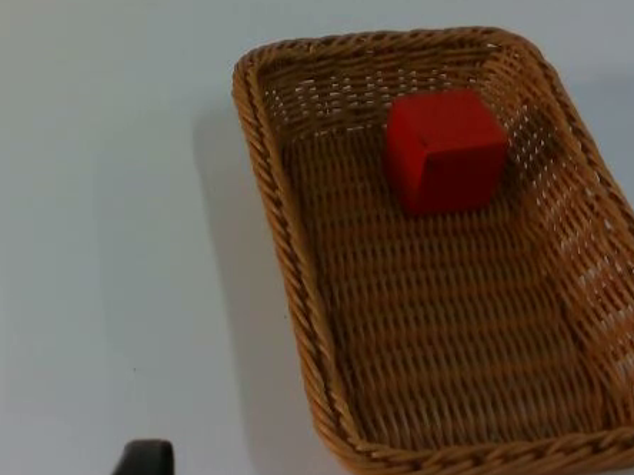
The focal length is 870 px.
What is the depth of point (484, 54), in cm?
55.0
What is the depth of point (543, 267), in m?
0.488
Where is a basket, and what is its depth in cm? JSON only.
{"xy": [473, 343], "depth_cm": 45.8}
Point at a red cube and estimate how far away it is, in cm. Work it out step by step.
Pixel: (444, 156)
Edge pixels: (385, 157), (506, 146)
Size in the image = √((506 − 385)² + (157 − 146)²) = 121 px
Physical size ≈ 7.0 cm
Distance from the camera = focal length × physical size ÷ size in the image = 870 × 7.0 ÷ 121 = 50.3 cm
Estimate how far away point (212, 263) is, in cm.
51.2
